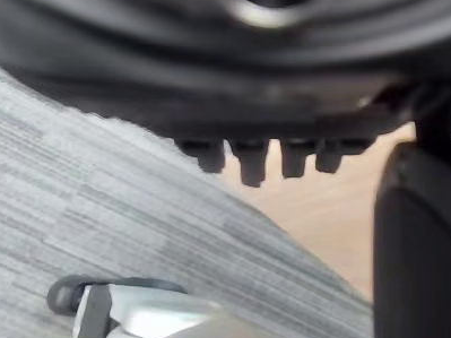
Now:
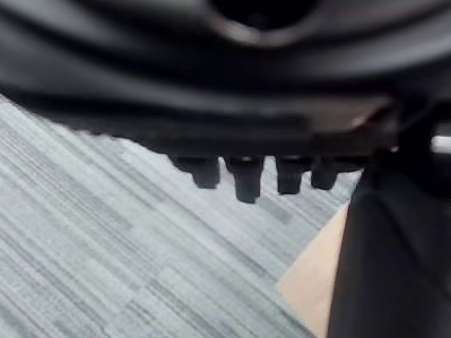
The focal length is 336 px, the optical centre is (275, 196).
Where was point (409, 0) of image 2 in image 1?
moved
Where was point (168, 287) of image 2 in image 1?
[103, 191]
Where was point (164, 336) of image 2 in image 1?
[110, 236]
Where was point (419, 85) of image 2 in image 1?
on the gripper
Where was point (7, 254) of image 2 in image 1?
out of view
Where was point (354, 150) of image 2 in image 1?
on the gripper
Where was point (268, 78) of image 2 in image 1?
moved
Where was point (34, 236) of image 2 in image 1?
out of view
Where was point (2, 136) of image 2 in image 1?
out of view
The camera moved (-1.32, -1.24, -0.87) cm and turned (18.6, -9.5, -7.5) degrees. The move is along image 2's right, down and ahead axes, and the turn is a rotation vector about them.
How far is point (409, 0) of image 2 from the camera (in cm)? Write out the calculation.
Match in image 1: it moved, so can't triangulate
Depth ≈ 4.1 cm
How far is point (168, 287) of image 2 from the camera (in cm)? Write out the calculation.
Match in image 1: (103, 191)
Lens distortion: small
With the camera's turn undone = (103, 191) rotated by (-18.6, 9.5, 7.5) degrees = (159, 281)
Parallax in x = 159 - 168 = -9 px, too small to triangulate
Depth ≈ 55.9 cm
